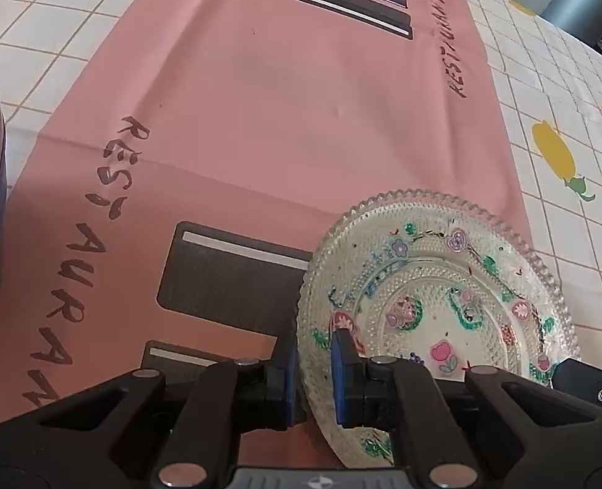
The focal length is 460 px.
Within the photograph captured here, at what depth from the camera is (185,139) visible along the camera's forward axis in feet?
0.723

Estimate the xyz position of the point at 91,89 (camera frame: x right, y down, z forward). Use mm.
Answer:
(-112, -81, 217)

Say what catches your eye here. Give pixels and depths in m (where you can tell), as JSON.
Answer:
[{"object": "clear glass plate", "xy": [442, 287]}, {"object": "pink placemat", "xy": [293, 85], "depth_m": 0.264}]

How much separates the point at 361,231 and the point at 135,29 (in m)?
0.187

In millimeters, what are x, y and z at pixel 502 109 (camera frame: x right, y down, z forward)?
(160, -107, 331)

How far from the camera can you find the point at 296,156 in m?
0.237

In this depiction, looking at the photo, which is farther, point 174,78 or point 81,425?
point 174,78

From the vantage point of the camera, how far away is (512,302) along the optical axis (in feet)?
0.689

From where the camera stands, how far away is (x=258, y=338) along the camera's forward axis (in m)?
0.184

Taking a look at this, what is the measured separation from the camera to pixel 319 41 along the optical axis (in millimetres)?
295

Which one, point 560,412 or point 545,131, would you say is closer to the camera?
point 560,412

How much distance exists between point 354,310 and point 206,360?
6.2cm

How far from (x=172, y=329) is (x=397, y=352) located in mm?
91

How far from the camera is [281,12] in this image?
30.1cm

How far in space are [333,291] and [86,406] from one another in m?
0.117

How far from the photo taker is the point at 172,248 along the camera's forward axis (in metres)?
0.191

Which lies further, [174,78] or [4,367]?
[174,78]

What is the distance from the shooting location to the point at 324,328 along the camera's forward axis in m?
0.171
